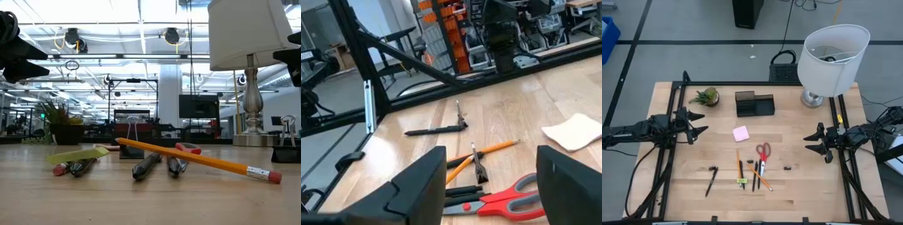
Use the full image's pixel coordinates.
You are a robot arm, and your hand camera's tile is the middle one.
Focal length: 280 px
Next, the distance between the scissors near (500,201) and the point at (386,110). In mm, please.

~538 mm

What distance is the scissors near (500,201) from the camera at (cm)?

~32.4 cm

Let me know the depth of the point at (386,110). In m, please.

~0.793 m

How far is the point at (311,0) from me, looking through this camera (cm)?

~471.6 cm

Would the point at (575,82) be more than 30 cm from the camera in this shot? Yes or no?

yes

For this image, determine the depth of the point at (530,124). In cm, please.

~48.8 cm

